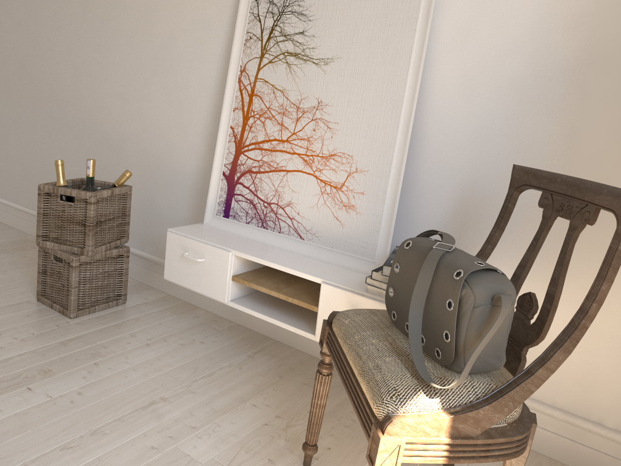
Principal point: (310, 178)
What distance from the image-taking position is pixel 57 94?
10.2ft

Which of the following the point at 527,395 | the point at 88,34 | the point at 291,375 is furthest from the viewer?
the point at 88,34

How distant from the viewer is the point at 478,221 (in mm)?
1746

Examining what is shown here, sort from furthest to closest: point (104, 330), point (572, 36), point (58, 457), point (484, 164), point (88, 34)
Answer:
point (88, 34), point (104, 330), point (484, 164), point (572, 36), point (58, 457)

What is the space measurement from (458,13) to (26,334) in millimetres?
1972

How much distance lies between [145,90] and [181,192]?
0.55 meters

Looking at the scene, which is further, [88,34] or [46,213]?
[88,34]

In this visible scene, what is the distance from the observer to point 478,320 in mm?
1046

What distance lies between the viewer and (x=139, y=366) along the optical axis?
1922 millimetres

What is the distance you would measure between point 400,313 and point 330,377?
0.33 m

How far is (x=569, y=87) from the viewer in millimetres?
1573

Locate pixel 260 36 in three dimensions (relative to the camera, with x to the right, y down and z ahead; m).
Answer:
(-0.20, -0.57, 2.14)

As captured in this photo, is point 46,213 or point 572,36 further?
point 46,213

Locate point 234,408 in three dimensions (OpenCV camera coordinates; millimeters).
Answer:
(-243, 740, 1725)

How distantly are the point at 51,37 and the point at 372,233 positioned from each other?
237 centimetres

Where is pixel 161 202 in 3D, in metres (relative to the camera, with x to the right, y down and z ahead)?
(-0.73, 0.12, 2.64)

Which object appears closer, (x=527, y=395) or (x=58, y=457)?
(x=527, y=395)

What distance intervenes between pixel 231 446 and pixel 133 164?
1.62 metres

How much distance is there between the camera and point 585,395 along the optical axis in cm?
159

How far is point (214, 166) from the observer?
223cm

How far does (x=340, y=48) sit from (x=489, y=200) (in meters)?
0.74

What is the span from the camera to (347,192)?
1.88 m

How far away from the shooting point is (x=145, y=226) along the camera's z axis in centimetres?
271
